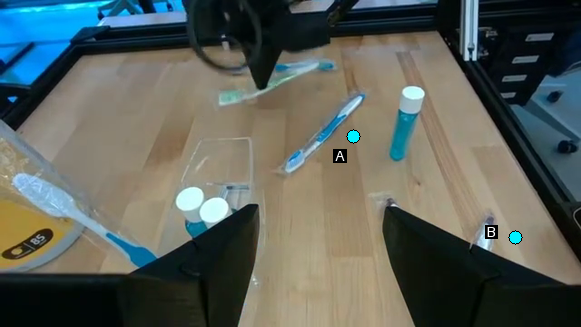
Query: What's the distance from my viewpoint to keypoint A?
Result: 15.6 in
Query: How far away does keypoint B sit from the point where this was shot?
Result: 11.4 in
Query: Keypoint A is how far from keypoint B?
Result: 8.2 in
